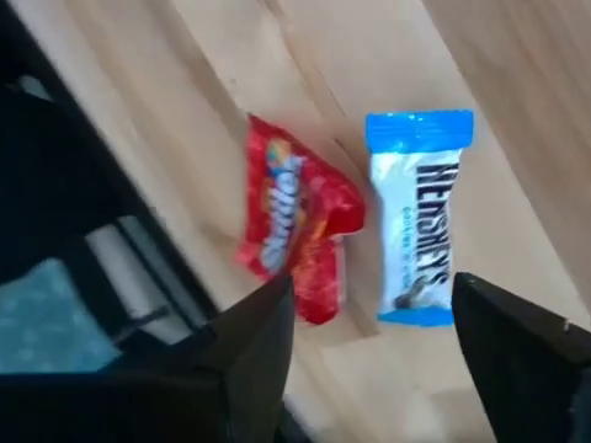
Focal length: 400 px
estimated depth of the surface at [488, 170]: 13.0 centimetres
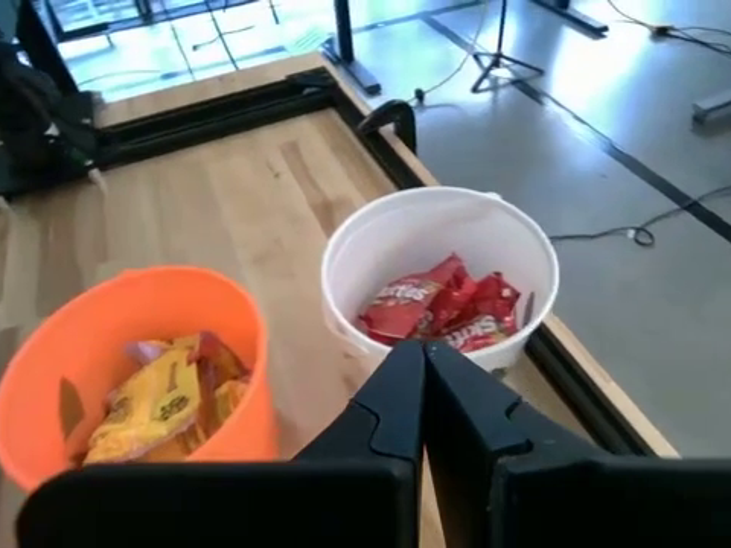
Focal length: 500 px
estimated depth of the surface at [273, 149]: 61.8 centimetres
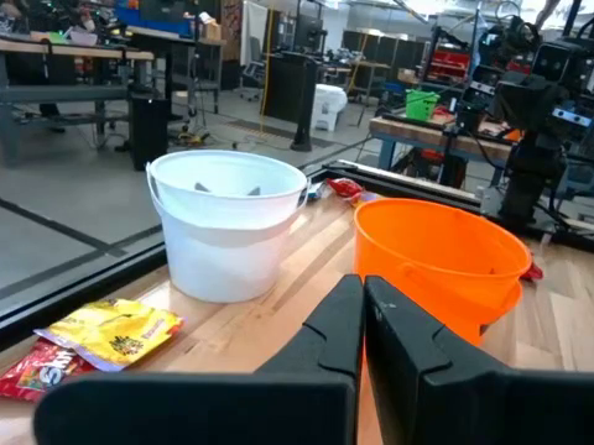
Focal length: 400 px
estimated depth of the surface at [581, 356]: 37.4 centimetres
